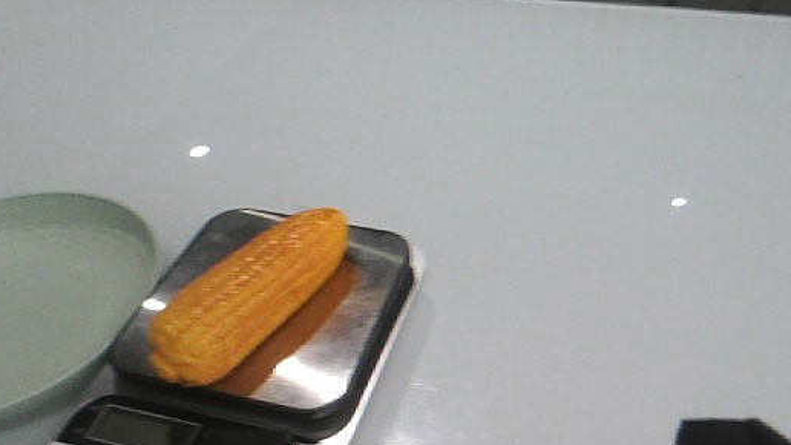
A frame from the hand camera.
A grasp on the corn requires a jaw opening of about 1.8 in.
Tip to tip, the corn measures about 5.1 in.
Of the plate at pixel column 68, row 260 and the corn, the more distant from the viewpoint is the plate.
